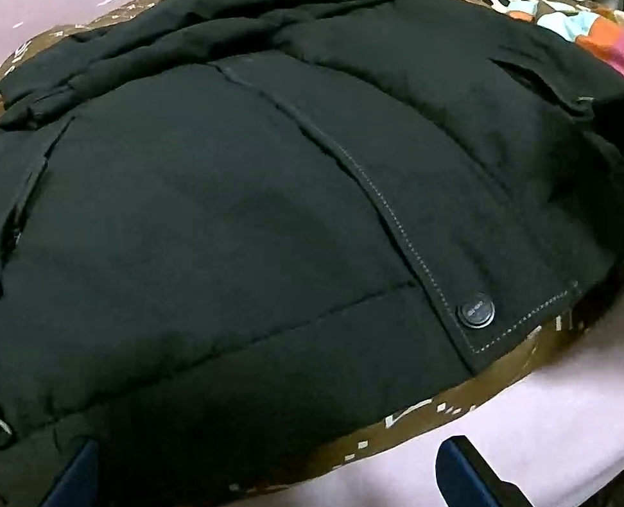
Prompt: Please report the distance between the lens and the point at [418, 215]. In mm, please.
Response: 137 millimetres

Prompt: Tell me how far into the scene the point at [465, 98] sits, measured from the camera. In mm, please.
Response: 180 millimetres

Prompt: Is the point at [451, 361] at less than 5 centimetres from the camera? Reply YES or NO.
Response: NO

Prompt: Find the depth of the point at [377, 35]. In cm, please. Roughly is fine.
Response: 25 centimetres

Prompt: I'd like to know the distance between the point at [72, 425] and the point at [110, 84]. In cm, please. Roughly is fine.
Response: 28 centimetres

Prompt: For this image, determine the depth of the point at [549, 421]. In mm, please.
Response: 166 millimetres

